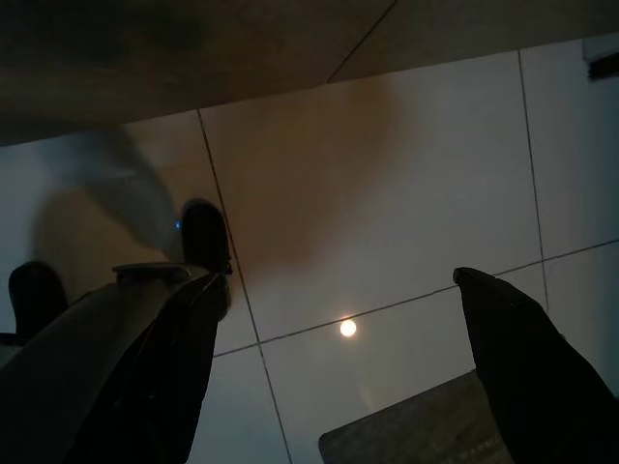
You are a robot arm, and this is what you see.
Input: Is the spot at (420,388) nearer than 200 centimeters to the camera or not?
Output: Yes.
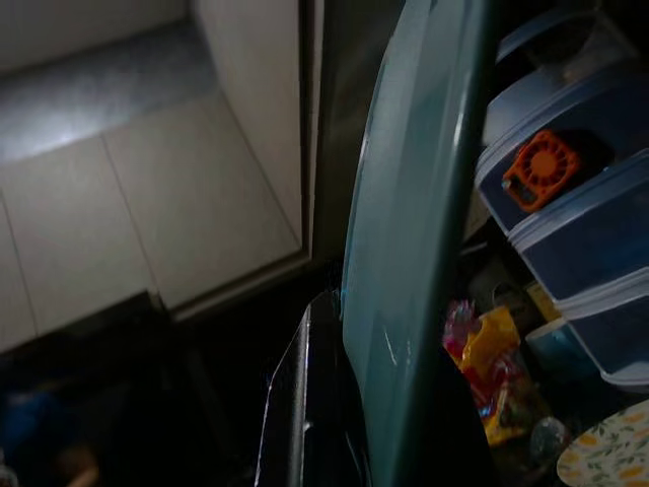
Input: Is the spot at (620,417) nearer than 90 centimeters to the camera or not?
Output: Yes.
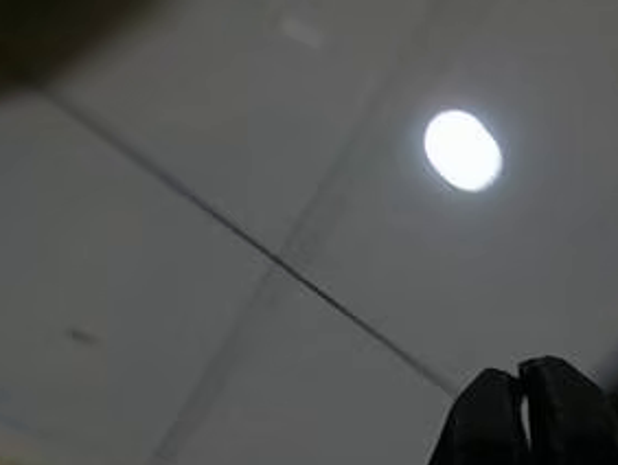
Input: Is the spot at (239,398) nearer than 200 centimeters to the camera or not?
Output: Yes.
